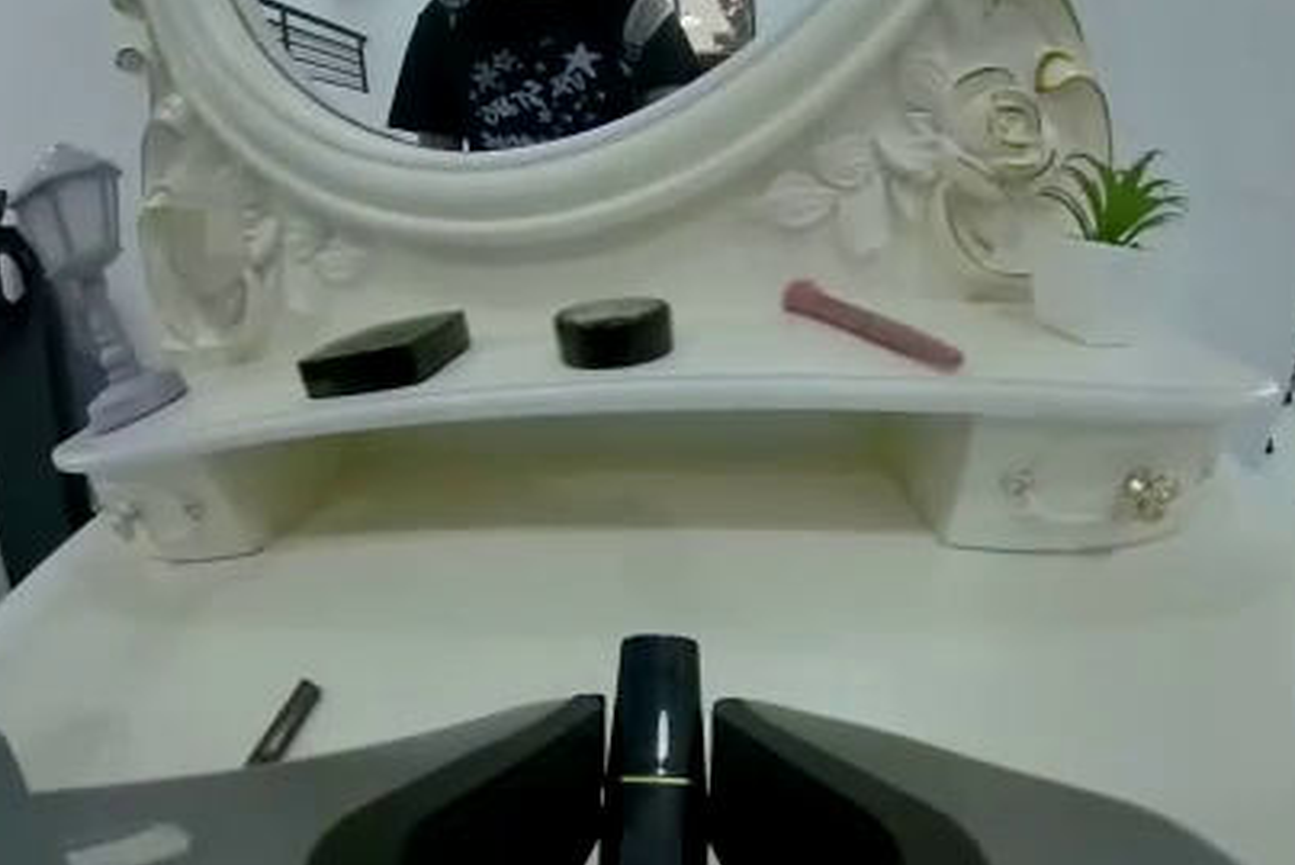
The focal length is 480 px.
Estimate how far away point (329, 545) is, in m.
0.248
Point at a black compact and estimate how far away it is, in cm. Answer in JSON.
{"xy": [380, 355], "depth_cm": 18.4}
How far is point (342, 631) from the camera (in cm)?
19.1
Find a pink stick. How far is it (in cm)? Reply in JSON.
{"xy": [869, 329], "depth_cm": 18.9}
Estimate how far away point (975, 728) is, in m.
0.134
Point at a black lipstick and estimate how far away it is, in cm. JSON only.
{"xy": [650, 818], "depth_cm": 9.2}
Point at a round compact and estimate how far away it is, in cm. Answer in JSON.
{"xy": [615, 336], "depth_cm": 18.0}
